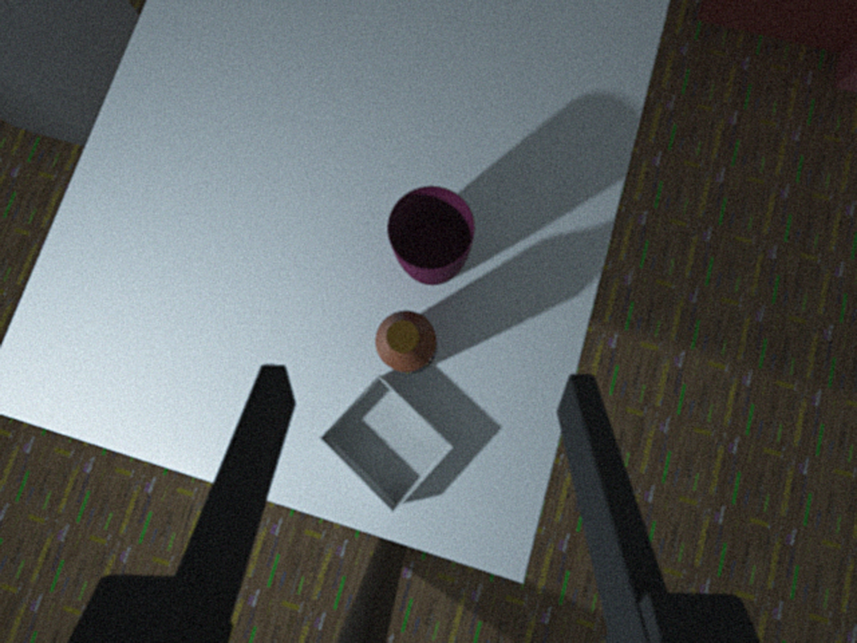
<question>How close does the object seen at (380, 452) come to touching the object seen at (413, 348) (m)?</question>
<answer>Approx. 0.017m</answer>
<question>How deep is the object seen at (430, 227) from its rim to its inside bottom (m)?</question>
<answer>Approx. 0.095m</answer>
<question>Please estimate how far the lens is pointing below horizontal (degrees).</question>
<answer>Approx. 82°</answer>
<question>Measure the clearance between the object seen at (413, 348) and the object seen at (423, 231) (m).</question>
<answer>Approx. 0.042m</answer>
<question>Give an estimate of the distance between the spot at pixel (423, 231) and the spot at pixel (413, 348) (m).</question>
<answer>Approx. 0.198m</answer>
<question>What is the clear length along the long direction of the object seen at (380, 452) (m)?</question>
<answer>Approx. 0.111m</answer>
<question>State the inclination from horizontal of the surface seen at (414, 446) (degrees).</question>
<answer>Approx. 0°</answer>
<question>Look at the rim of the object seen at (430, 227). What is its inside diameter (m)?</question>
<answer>Approx. 0.087m</answer>
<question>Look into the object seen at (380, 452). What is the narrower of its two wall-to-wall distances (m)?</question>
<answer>Approx. 0.091m</answer>
